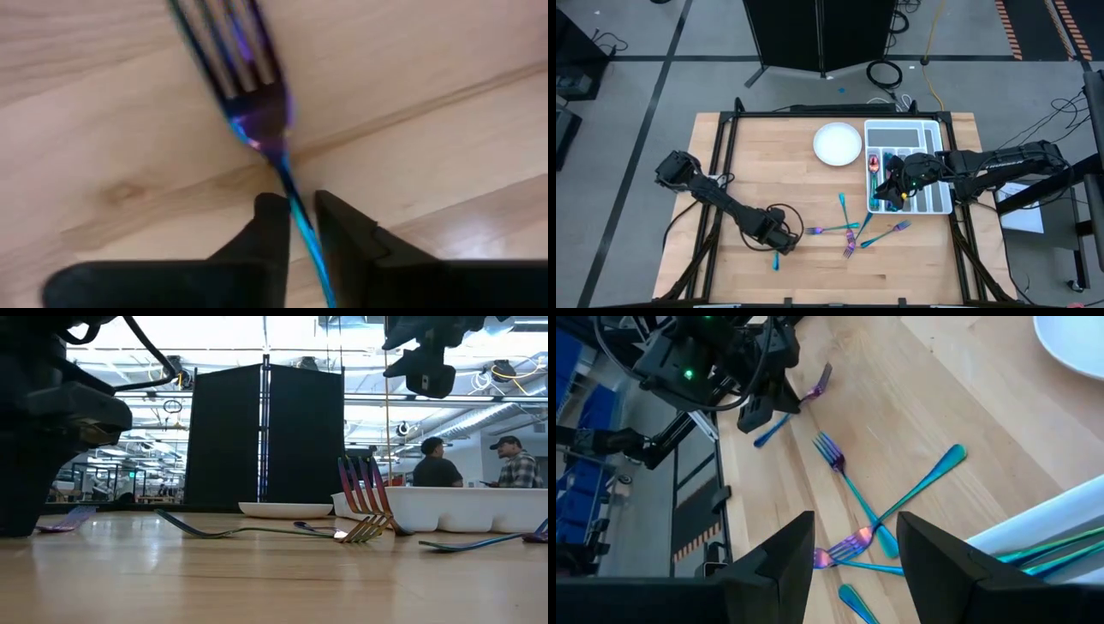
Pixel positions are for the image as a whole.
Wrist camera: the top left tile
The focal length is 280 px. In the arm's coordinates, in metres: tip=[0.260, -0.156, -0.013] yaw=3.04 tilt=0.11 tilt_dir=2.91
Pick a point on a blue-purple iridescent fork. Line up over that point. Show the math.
Blue-purple iridescent fork: at (257, 94)
Going straight down, the gripper lands at: (300, 200)
Offset right in the picture ≈ -0.017 m
Offset up in the picture ≈ 0.045 m
Picture right, in the arm's axes = (cos(yaw), sin(yaw)) = (cos(3.04), sin(3.04)) = (-0.995, 0.101)
Picture up, in the arm's axes = (-sin(yaw), cos(yaw)) = (-0.101, -0.995)
Move = offset right * picture right + offset up * picture up = -0.017 * (-0.995, 0.101) + 0.045 * (-0.101, -0.995) = (0.012, -0.046) m
Goal = tip + move = (0.260, -0.156) + (0.012, -0.046) = (0.272, -0.202) m
Length of the move = sqrt(0.012^2 + (-0.046)^2) = 0.048 m
Lined up already (within 0.02 m)? 0.048 >= 0.02, so no
